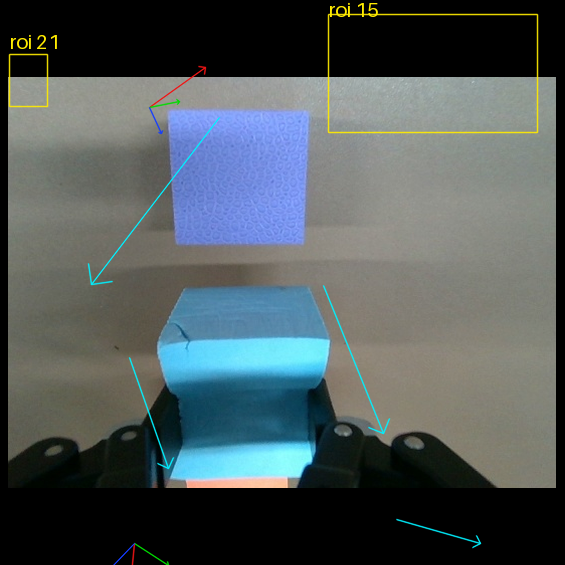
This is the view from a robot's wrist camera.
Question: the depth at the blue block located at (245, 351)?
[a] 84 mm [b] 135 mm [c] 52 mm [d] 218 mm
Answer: b

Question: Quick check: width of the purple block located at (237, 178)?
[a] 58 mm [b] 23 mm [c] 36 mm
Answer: a

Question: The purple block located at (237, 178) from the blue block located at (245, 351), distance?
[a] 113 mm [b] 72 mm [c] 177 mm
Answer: b

